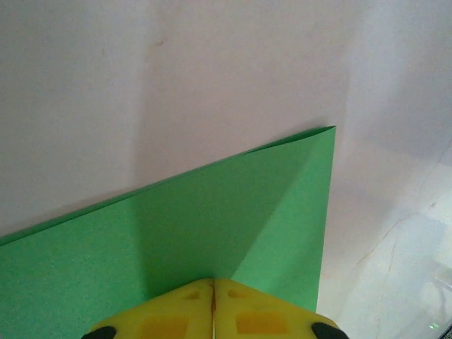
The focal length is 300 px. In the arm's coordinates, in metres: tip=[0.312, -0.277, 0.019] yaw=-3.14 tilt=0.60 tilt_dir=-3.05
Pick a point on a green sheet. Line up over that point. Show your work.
Green sheet: at (193, 244)
Where the gripper would land: (211, 292)
Gap right in the picture ≈ -0.006 m
Gap up in the picture ≈ 0.021 m
Picture right, in the arm's axes = (cos(yaw), sin(yaw)) = (cos(-3.14), sin(-3.14)) = (-1.000, -0.002)
Picture up, in the arm's axes = (-sin(yaw), cos(yaw)) = (0.002, -1.000)
Move = gap right × picture right + gap up × picture up = -0.006 × (-1.000, -0.002) + 0.021 × (0.002, -1.000) = (0.006, -0.021) m
New position = tip + move = (0.312, -0.277) + (0.006, -0.021) = (0.318, -0.298) m
Distance to move = √(0.006² + (-0.021)²) = 0.022 m
Lined up before the move (within 0.02 m)? 0.022 ≥ 0.02, so no
